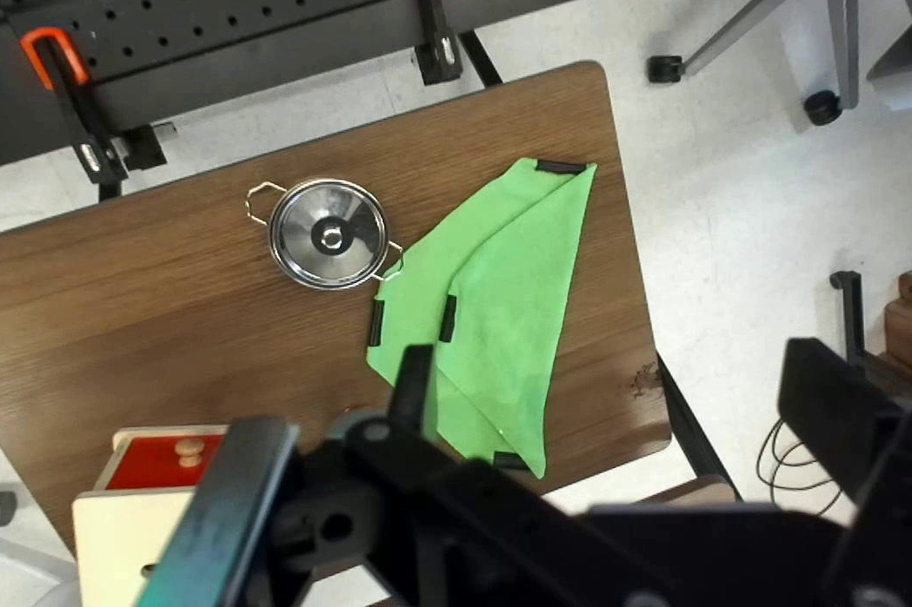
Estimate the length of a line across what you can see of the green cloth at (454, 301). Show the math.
True size ≈ 18.2 cm
Endpoints: (379, 289), (563, 320)
Apparent size = √((563 − 379)² + (320 − 289)²) = 187 px
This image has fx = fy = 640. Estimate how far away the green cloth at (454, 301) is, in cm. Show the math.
Depth = focal length × true size / apparent size = 640 × 18.2 / 187 = 62.3 cm
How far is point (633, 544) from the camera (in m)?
0.09
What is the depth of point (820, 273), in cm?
149.2
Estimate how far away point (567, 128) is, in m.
0.59
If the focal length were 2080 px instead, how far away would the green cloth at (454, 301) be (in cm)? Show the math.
Depth = focal length × true size / apparent size = 2080 × 18.2 / 187 = 202.4 cm
